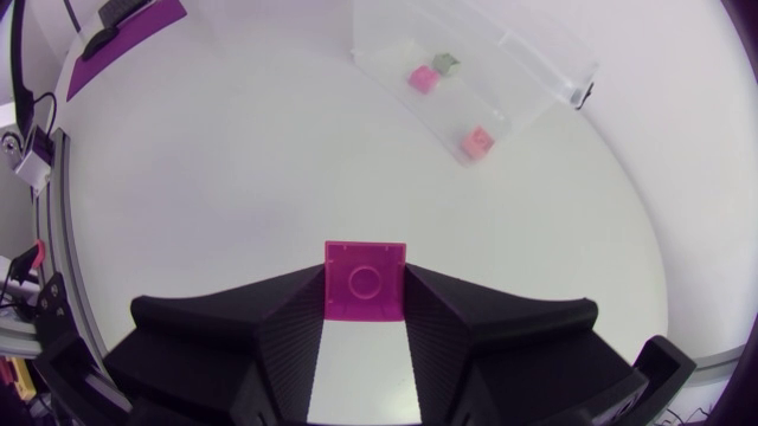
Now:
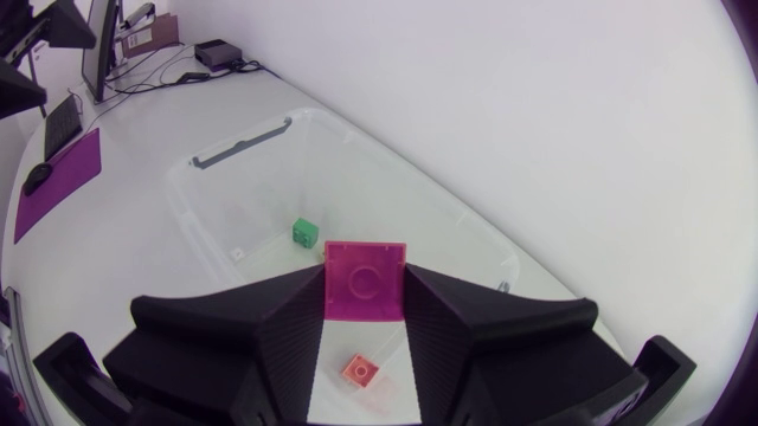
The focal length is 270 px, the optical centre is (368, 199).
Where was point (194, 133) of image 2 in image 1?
out of view
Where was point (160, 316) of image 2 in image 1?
on the gripper
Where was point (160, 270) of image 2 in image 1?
[274, 61]
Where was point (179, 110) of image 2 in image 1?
out of view
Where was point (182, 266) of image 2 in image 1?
[300, 57]
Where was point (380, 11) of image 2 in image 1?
out of view
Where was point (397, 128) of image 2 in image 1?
out of view
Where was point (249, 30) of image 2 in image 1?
out of view
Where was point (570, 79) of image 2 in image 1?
out of view
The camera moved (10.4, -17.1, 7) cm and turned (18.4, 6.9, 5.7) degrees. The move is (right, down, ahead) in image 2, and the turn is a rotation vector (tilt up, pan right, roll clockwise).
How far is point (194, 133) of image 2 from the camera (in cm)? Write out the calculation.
In image 1: out of view, so can't triangulate
Depth by eye ~ 49.4 cm
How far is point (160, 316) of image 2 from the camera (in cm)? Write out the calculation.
In image 1: it moves with the camera, so can't triangulate
Depth by eye ~ 3.7 cm
